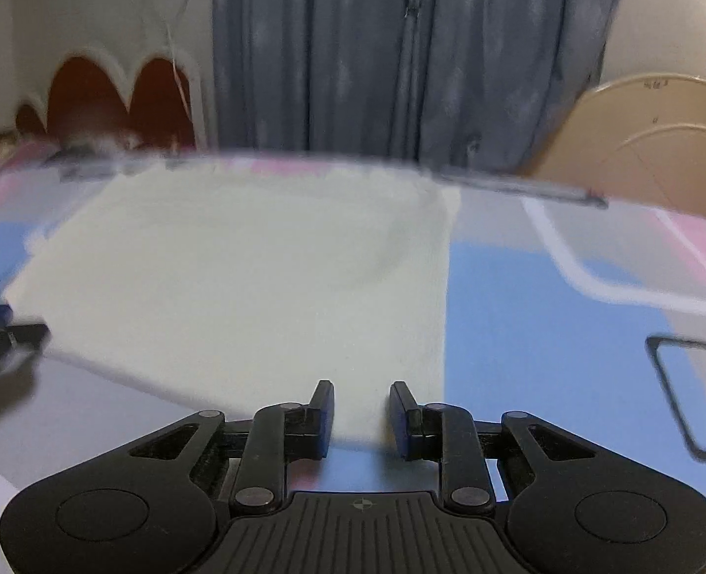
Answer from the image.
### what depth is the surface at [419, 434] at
about 3.6 inches

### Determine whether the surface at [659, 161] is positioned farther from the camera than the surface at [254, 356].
yes

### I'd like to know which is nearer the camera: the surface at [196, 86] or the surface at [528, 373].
the surface at [528, 373]

